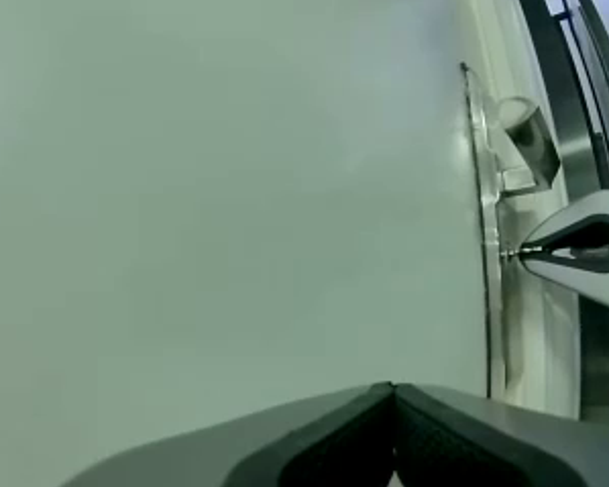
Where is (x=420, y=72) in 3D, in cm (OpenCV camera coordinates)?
(8.1, -12.9, 19.7)

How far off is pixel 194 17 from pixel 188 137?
0.047m

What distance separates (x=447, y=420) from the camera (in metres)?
0.074

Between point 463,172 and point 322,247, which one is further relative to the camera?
point 463,172

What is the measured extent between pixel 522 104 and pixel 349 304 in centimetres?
14.7

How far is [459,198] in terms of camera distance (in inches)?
8.33

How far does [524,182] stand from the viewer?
0.725ft

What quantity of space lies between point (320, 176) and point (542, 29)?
804 millimetres

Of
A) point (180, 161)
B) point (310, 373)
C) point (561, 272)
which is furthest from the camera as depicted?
point (561, 272)

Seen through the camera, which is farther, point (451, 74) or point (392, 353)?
point (451, 74)

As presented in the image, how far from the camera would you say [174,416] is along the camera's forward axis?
0.083 metres

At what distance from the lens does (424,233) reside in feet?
0.573

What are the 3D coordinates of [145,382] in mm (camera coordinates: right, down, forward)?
(-45, 37, 81)

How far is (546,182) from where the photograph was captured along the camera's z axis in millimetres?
200

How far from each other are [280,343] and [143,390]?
0.152ft

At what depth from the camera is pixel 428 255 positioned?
0.176 metres

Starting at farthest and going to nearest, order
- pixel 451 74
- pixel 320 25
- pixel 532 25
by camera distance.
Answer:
pixel 532 25
pixel 451 74
pixel 320 25

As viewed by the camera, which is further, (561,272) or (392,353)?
(561,272)

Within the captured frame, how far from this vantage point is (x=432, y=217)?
0.602ft

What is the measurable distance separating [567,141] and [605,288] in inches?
18.65

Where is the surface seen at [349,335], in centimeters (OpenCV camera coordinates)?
(1.8, 4.0, 13.0)

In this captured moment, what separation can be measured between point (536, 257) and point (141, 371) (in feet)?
0.881

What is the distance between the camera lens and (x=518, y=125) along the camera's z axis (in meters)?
0.137
